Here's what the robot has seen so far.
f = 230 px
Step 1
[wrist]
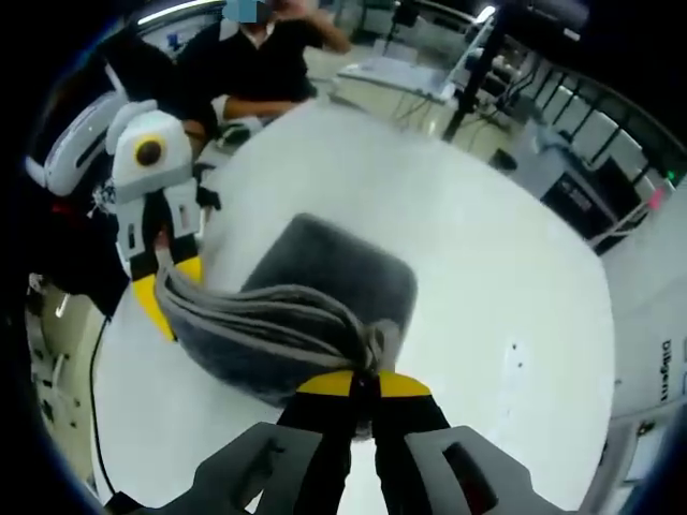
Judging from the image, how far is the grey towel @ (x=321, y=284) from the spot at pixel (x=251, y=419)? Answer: 18.1 centimetres.
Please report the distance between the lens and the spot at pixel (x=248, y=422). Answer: 19.1 centimetres.
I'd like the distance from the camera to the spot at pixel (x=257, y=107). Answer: 56.0 centimetres.
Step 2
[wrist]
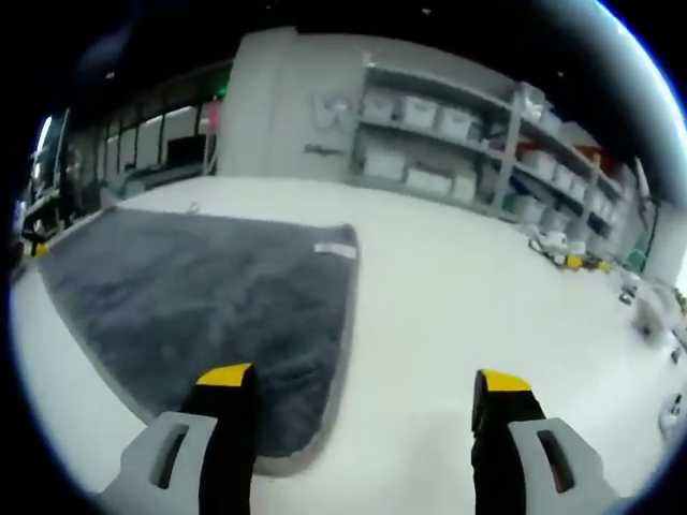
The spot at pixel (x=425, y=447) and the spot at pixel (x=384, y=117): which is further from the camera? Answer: The spot at pixel (x=384, y=117).
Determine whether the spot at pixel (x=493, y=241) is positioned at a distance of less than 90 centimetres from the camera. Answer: Yes.
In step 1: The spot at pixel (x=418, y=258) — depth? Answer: 32.4 centimetres.
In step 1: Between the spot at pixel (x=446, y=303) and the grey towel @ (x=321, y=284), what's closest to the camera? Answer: The grey towel @ (x=321, y=284).
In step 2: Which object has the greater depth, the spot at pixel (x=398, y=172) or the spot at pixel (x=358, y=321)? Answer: The spot at pixel (x=398, y=172).
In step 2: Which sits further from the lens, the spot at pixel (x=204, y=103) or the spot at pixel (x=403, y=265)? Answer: The spot at pixel (x=204, y=103).
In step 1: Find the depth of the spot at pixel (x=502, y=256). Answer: 36.4 centimetres.
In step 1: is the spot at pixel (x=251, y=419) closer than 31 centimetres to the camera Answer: Yes.
